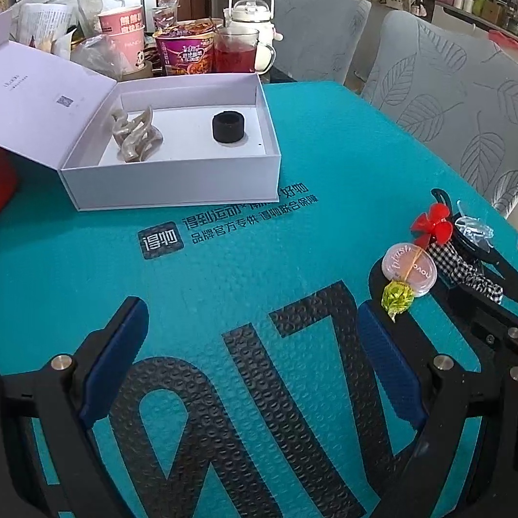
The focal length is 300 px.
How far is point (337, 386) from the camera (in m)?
0.180
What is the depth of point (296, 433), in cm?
15.8
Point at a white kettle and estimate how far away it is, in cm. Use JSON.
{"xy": [249, 14], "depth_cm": 49.2}
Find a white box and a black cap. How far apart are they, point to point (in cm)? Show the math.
White box: pixel (44, 108), depth ≈ 27.3 cm
Black cap: pixel (227, 123), depth ≈ 38.3 cm
Offset across the image ≈ 21.3 cm
Depth offset = 38.3 - 27.3 = 11.0 cm
Total distance = √(offset across the image² + depth offset²) = √(21.3² + 11.0²) = 24.0 cm
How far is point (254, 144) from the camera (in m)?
0.371
